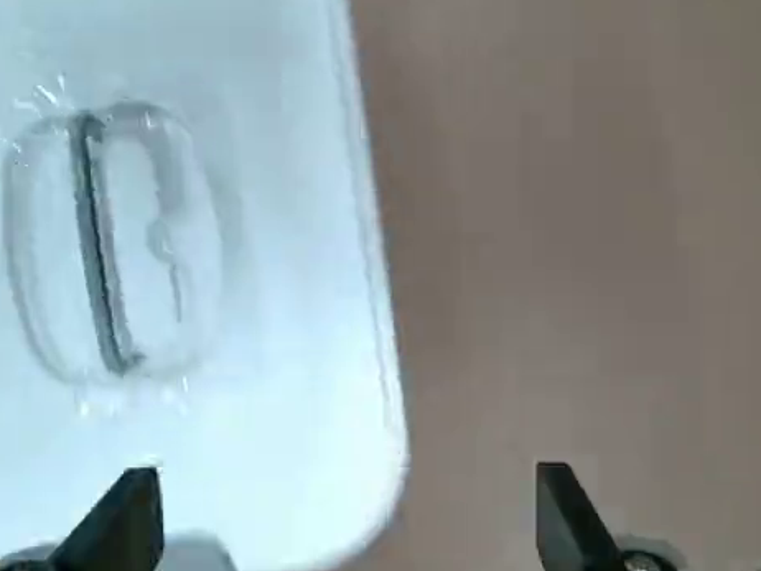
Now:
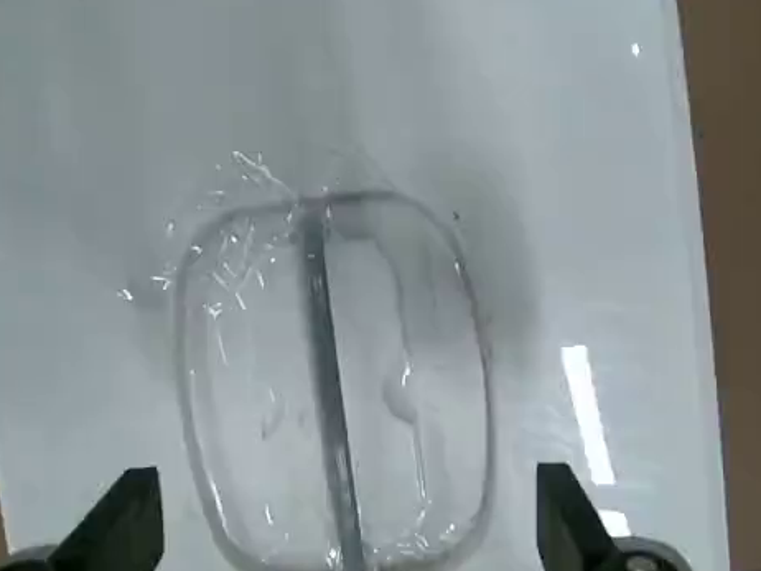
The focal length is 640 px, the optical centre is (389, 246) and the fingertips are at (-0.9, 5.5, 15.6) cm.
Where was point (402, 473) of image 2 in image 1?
[163, 301]
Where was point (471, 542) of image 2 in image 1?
[212, 349]
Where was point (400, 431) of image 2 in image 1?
[161, 270]
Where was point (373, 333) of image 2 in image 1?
[139, 200]
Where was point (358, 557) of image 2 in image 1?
[133, 363]
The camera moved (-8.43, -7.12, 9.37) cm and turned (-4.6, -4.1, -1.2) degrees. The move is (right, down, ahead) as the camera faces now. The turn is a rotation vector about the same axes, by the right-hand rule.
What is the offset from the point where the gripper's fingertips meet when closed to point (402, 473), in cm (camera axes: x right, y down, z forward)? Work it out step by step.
In image 1: (163, 301)
Lens distortion: small
Without the rotation = (163, 301) rotated by (4.6, 4.1, 1.2) degrees = (213, 245)
Parallax in y = 245 - 473 = -228 px
Pixels from centre = 245 - 246 = -1 px
Depth = (focal length × move down - pixels from centre × move ahead) / parallax = (640 × (-7.12) - (-1) × 9.37) / (-228) = (-4556.8 - (-9.37)) / (-228) = -4547.43 / (-228) = 19.9 cm
Right of the camera = (x - centre x) × depth / focal length = (402 - 389) × 19.9 / 640 = 0.4 cm
Down from the camera = (y - centre y) × depth / focal length = (473 - 246) × 19.9 / 640 = 7.1 cm
Offset = (right, down, depth) - fingertips = (0.4, 7.1, 19.9) - (-0.9, 5.5, 15.6) = (1.3, 1.6, 4.3) cm
Between the fingers? no
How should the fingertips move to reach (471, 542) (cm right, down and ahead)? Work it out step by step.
In image 1: (212, 349)
Lens distortion: small
Without the rotation = (212, 349) rotated by (4.6, 4.1, 1.2) degrees = (260, 292)
Parallax in y = 292 - 542 = -250 px
Pixels from centre = 292 - 246 = 46 px
Depth = (focal length × move down - pixels from centre × move ahead) / parallax = (640 × (-7.12) - 46 × 9.37) / (-250) = (-4556.8 - 431.02) / (-250) = -4987.82 / (-250) = 20.0 cm
Right of the camera = (x - centre x) × depth / focal length = (471 - 389) × 20.0 / 640 = 2.6 cm
Down from the camera = (y - centre y) × depth / focal length = (542 - 246) × 20.0 / 640 = 9.2 cm
Offset = (right, down, depth) - fingertips = (2.6, 9.2, 20.0) - (-0.9, 5.5, 15.6) = (3.5, 3.7, 4.4) cm
Between the fingers? no
